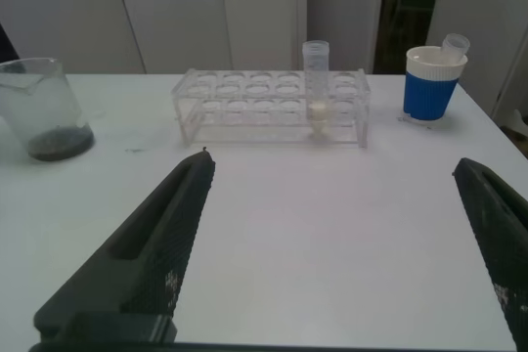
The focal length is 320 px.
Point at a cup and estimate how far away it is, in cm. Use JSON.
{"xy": [432, 74], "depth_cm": 40.5}
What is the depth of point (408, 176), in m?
0.367
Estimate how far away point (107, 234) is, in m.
0.302
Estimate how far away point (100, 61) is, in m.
1.299
